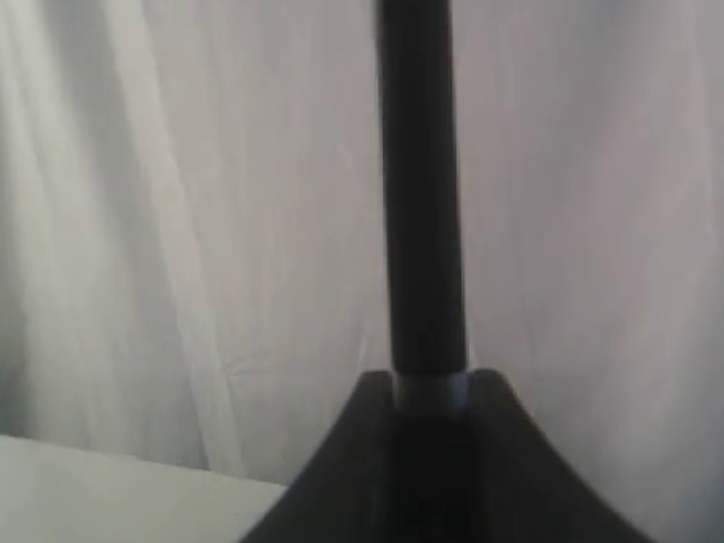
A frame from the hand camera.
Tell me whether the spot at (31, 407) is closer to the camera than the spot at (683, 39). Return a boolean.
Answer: false
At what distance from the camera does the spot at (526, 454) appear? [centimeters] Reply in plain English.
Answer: 9.0 centimeters.
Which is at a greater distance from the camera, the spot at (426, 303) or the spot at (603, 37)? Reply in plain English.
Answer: Looks like the spot at (603, 37).
